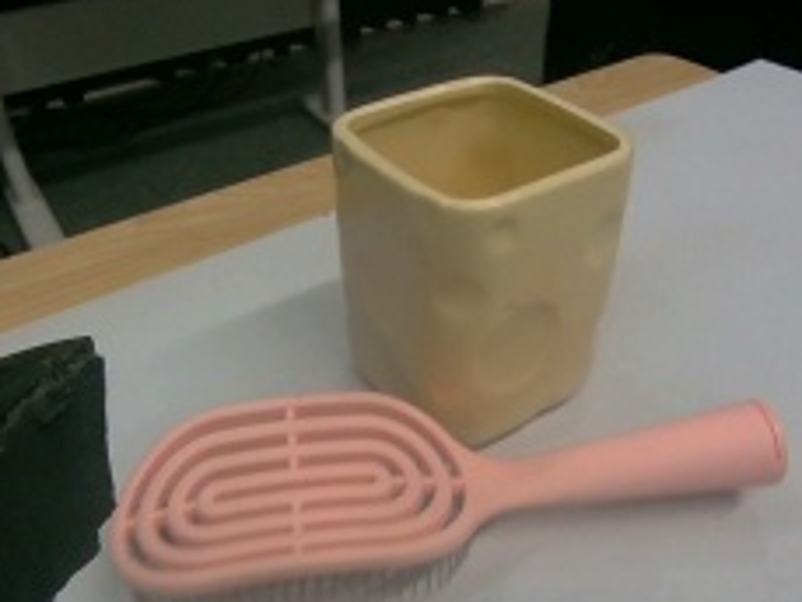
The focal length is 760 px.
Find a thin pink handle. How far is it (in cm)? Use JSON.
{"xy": [716, 453], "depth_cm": 25.1}
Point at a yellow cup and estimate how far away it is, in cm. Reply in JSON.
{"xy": [485, 173], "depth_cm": 30.7}
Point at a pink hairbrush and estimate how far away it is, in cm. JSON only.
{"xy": [309, 495], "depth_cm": 23.7}
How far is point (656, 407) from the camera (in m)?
0.311
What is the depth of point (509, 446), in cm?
29.5
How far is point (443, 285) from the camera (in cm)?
23.8
